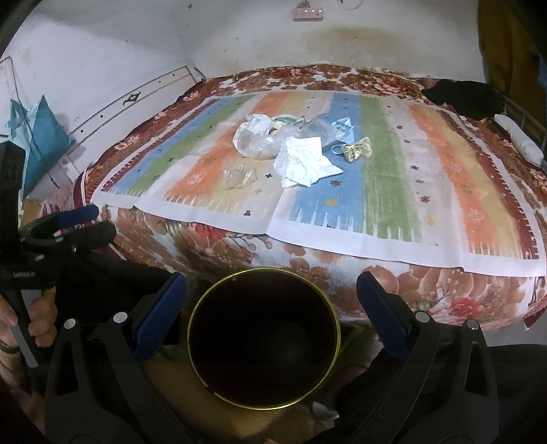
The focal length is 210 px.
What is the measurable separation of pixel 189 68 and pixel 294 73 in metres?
0.842

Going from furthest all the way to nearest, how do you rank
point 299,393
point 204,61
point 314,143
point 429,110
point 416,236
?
point 204,61 > point 429,110 > point 314,143 > point 416,236 > point 299,393

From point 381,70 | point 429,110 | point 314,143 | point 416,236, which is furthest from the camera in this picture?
point 381,70

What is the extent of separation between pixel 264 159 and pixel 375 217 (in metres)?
0.292

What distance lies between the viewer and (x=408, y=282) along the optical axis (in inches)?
10.67

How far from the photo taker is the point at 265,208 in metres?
0.372

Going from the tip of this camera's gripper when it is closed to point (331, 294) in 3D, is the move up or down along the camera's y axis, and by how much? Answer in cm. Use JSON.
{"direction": "down", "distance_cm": 10.5}

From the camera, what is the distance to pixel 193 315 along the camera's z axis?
314 millimetres

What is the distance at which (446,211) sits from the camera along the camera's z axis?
0.299 metres

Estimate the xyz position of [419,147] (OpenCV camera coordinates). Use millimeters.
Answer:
(415, -193, 456)

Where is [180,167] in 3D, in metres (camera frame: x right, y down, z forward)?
(-0.253, -0.135, 0.537)

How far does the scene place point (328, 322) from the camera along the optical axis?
30.3 centimetres

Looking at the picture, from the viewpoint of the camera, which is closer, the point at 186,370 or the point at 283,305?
the point at 186,370

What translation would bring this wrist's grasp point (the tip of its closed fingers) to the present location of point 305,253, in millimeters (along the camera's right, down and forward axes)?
(52, 22, 194)

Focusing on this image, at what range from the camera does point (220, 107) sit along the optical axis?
2.935ft

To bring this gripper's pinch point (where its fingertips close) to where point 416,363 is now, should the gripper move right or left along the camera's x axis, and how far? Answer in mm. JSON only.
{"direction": "right", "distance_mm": 44}

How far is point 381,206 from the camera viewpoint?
0.338 meters

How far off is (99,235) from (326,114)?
720mm

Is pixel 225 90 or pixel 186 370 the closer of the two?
pixel 186 370

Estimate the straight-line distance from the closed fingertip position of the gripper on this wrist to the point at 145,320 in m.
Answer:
0.082

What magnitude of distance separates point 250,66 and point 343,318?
4.983 feet

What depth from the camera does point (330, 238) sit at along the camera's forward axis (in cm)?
31.3

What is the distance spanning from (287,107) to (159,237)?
651mm

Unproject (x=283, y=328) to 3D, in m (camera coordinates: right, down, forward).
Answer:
(0.031, 0.275, 0.462)

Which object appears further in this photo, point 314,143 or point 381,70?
point 381,70

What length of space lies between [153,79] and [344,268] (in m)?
1.522

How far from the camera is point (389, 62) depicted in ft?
2.769
